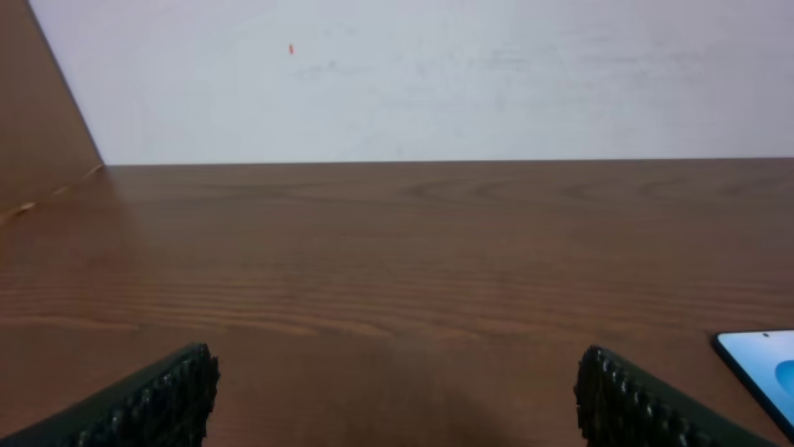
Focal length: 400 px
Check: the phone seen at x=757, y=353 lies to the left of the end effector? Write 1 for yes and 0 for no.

0

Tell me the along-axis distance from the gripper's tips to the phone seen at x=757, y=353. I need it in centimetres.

14.2 centimeters

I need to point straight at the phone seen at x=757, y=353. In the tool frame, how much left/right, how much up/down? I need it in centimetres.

right by 25.2 centimeters / down by 13.2 centimeters

